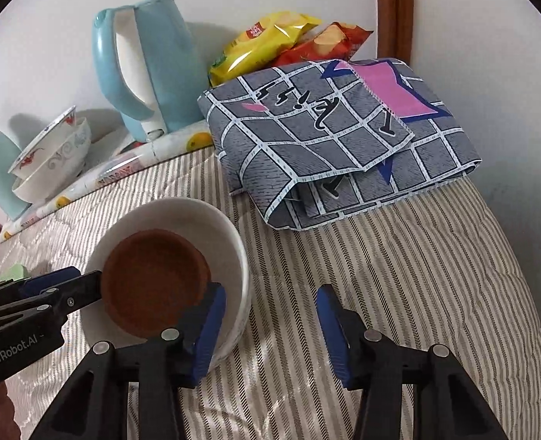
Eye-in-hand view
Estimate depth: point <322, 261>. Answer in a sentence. It's about 17.7 centimetres away.
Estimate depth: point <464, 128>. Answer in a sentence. It's about 28.3 centimetres away.
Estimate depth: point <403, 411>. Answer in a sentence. It's about 10.3 centimetres away.
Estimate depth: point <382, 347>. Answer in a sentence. It's about 6.5 centimetres away.
